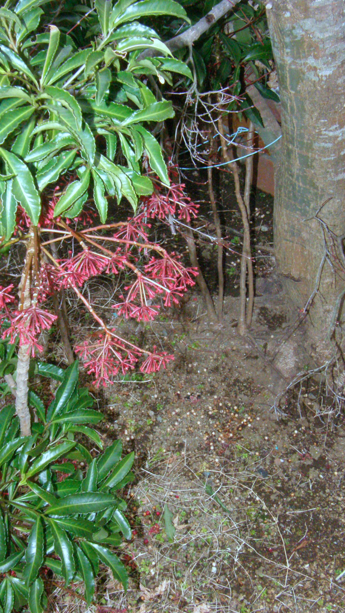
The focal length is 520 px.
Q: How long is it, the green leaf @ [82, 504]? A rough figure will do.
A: The object referred to as the green leaf @ [82, 504] is roughly 108 mm long.
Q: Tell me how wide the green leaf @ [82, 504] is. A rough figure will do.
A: To fit around the green leaf @ [82, 504], the fingers should spread 34 mm.
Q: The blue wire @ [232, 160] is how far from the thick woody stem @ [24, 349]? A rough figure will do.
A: The distance separating the thick woody stem @ [24, 349] and the blue wire @ [232, 160] is roughly 679 mm.
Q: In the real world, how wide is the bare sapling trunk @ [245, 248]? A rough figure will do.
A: Measured across, the bare sapling trunk @ [245, 248] comes to 14 mm.
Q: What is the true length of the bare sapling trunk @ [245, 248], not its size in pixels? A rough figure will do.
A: Judging from the image, the bare sapling trunk @ [245, 248] is about 556 mm long.
